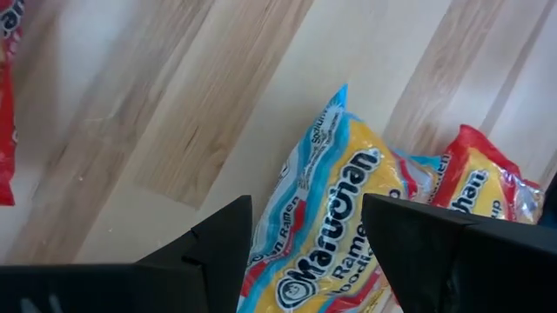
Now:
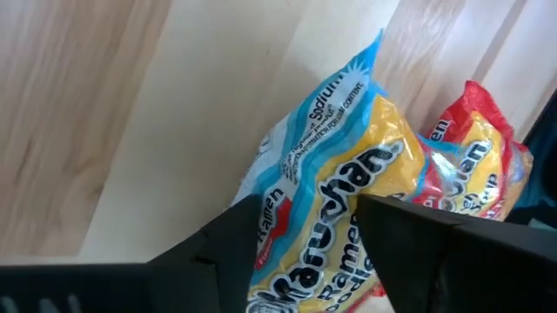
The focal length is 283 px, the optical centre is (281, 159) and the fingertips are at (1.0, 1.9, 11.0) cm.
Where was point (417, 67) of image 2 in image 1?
[430, 115]
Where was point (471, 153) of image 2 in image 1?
[471, 181]
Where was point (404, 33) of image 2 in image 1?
[419, 91]
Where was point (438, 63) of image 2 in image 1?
[446, 114]
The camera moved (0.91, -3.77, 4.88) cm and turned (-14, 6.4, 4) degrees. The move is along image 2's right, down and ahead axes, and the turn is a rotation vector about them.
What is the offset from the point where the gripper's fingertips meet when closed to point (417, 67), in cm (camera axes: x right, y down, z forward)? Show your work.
In image 1: (430, 115)
Lens distortion: small
With the camera's turn undone = (430, 115) rotated by (14, -6.4, -4) degrees = (395, 34)
Disparity in y = 34 - 67 = -33 px
Pixels from centre = 34 - 159 = -125 px
Depth = (focal length × move down - pixels from centre × move ahead) / disparity = (283 × (-3.77) - (-125) × 4.88) / (-33) = (-1066.91 - (-610)) / (-33) = -456.91 / (-33) = 13.8 cm
Right of the camera = (x - centre x) × depth / focal length = (417 - 281) × 13.8 / 283 = 6.6 cm
Down from the camera = (y - centre y) × depth / focal length = (67 - 159) × 13.8 / 283 = -4.5 cm
From the fingertips = (right, down, depth) - fingertips = (6.6, -4.5, 13.8) - (1.0, 1.9, 11.0) = (5.6, -6.4, 2.8) cm
Between the fingers? no
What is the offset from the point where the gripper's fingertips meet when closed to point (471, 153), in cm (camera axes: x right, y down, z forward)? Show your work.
In image 1: (471, 181)
Lens distortion: small
With the camera's turn undone = (471, 181) rotated by (14, -6.4, -4) degrees = (429, 100)
Disparity in y = 100 - 153 = -53 px
Pixels from centre = 100 - 159 = -59 px
Depth = (focal length × move down - pixels from centre × move ahead) / disparity = (283 × (-3.77) - (-59) × 4.88) / (-53) = (-1066.91 - (-287.92)) / (-53) = -778.99 / (-53) = 14.7 cm
Right of the camera ≈ 10.0 cm
Down from the camera ≈ -0.3 cm
From the fingertips = (right, down, depth) - fingertips = (10.0, -0.3, 14.7) - (1.0, 1.9, 11.0) = (9.0, -2.2, 3.7) cm
Between the fingers? no
